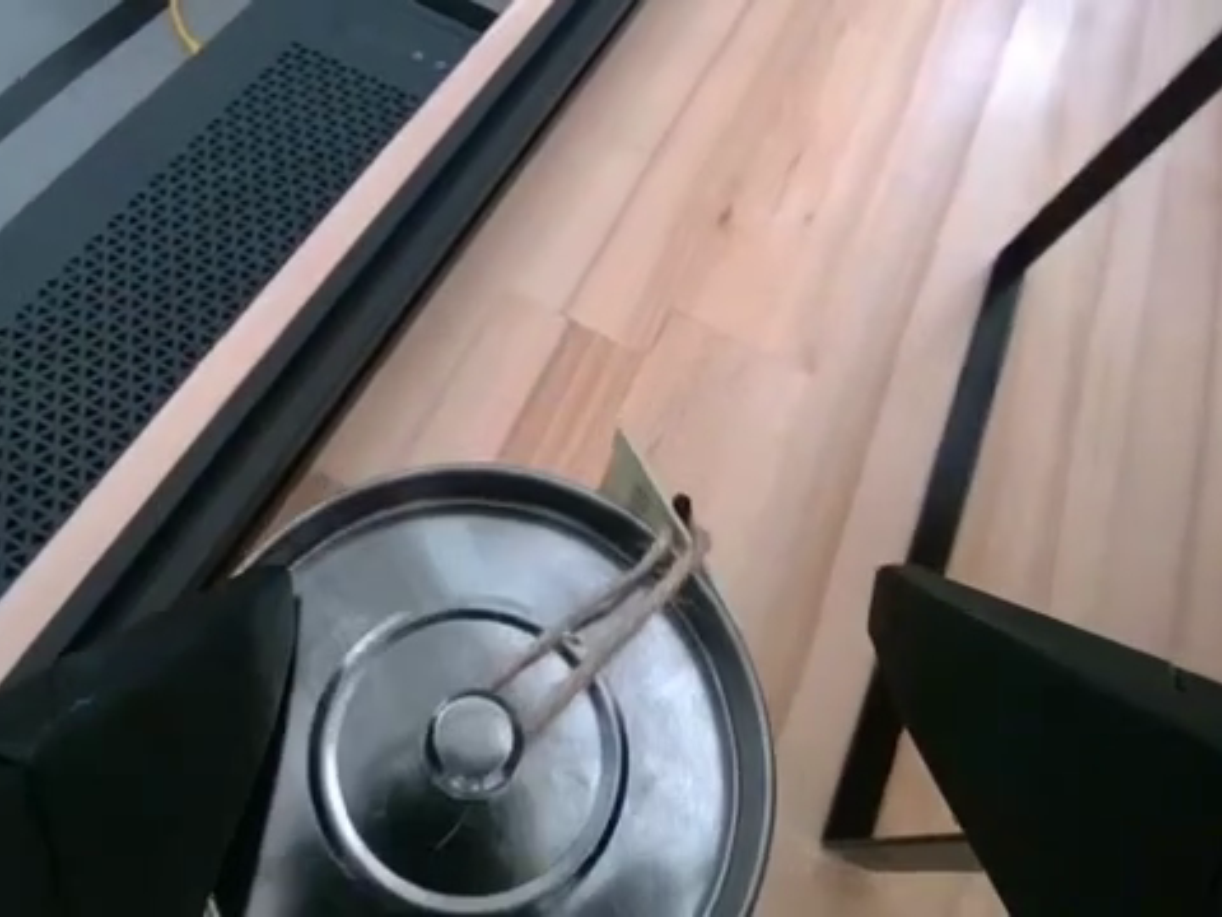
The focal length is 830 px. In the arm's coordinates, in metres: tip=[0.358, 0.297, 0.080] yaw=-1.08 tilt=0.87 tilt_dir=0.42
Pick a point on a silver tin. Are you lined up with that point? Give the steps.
Silver tin: pixel (444, 816)
Spot straight below the gripper: (592, 610)
Offset right in the picture ≈ -0.019 m
Offset up in the picture ≈ -0.025 m
Picture right, in the arm's axes = (cos(yaw), sin(yaw)) = (cos(-1.08), sin(-1.08)) = (0.471, -0.882)
Picture up, in the arm's axes = (-sin(yaw), cos(yaw)) = (0.882, 0.471)
Move = offset right × picture right + offset up × picture up = -0.019 × (0.471, -0.882) + (-0.025) × (0.882, 0.471) = (-0.031, 0.005) m
Target = tip + move = (0.358, 0.297) + (-0.031, 0.005) = (0.327, 0.302) m
Length of the move = √((-0.031)² + 0.005²) = 0.031 m
Lined up (within 0.02 m)? 0.031 ≥ 0.02, so no
